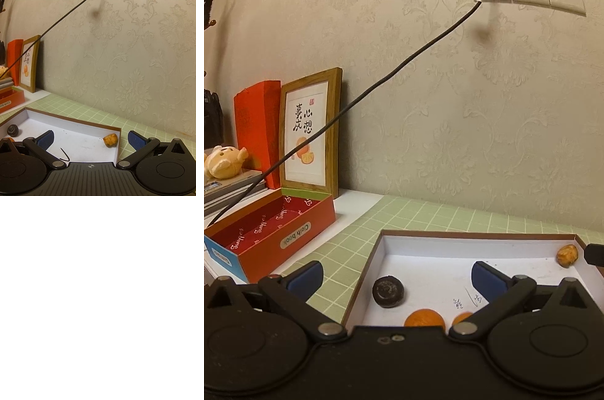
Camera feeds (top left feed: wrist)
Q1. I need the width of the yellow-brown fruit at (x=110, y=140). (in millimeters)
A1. I'd estimate 36 mm.

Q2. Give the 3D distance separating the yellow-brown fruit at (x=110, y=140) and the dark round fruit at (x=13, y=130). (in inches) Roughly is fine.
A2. Around 11 in.

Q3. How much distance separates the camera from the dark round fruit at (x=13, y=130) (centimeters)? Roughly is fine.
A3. 27 cm from the camera.

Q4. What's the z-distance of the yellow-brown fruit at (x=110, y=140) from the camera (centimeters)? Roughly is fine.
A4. About 27 cm from the camera.

